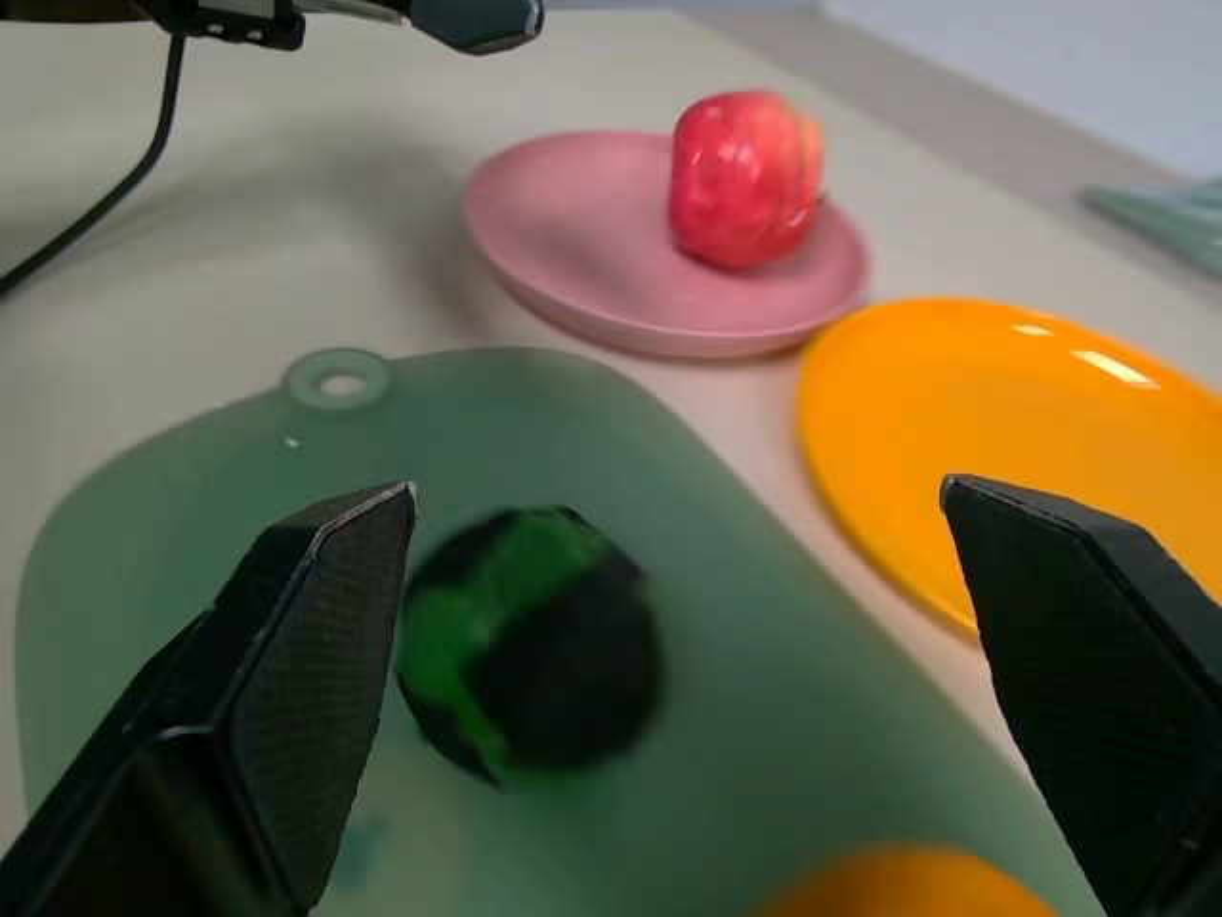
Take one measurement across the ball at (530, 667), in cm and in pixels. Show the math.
True size ≈ 6.2 cm
Opposite edges: (494, 512), (555, 775)
Apparent size = sqrt((555 - 494)^2 + (775 - 512)^2) = 270 px
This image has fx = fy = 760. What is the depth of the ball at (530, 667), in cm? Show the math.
Distance = focal length * true size / apparent size = 760 * 6.2 / 270 = 17.5 cm
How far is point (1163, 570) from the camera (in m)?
0.069
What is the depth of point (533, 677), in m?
0.160
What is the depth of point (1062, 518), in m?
0.077
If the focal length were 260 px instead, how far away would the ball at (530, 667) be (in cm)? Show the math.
Distance = focal length * true size / apparent size = 260 * 6.2 / 270 = 6.0 cm
